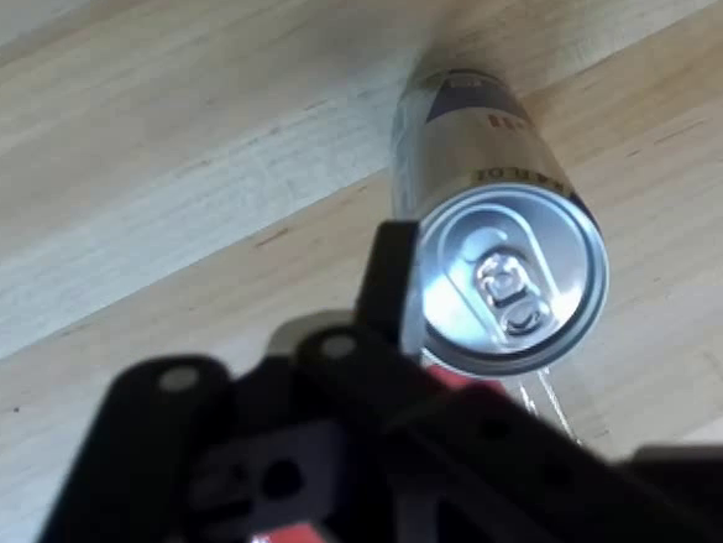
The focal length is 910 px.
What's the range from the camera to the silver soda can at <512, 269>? Maybe 0.216 m.
